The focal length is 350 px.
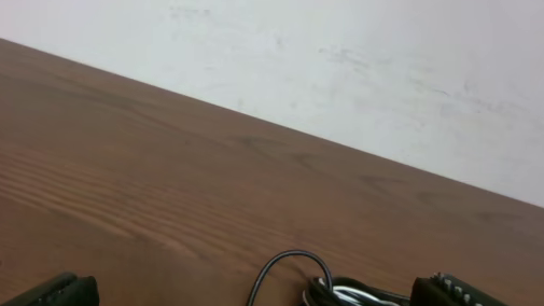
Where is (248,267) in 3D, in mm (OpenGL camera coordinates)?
(-22, -107, -320)

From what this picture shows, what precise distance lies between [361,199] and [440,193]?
18.0 cm

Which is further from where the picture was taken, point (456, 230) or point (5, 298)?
point (456, 230)

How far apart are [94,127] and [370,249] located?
1.223 feet

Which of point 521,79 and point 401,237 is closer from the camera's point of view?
point 401,237

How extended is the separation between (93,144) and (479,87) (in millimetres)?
575

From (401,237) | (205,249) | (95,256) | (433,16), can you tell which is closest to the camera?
(95,256)

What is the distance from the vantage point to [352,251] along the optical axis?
1.272 ft

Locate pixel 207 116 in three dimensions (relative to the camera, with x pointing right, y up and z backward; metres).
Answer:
(-0.106, 0.059, -0.573)

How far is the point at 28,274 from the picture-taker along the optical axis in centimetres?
24.8

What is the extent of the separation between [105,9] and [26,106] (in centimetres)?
22.0

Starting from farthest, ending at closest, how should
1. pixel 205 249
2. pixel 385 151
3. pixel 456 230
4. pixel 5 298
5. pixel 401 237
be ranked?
pixel 385 151, pixel 456 230, pixel 401 237, pixel 205 249, pixel 5 298

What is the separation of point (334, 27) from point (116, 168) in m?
0.38

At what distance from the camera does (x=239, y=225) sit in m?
0.37

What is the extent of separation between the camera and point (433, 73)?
0.57m

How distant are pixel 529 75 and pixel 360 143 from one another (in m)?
0.27

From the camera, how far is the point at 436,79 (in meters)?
0.57

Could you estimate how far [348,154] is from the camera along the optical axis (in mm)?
608

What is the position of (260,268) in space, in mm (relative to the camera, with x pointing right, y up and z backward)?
(-11, -109, -323)

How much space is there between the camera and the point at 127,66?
607 millimetres

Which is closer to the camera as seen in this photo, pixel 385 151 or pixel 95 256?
pixel 95 256

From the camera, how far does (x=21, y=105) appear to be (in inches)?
17.24

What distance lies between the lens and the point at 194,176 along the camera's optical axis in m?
0.42
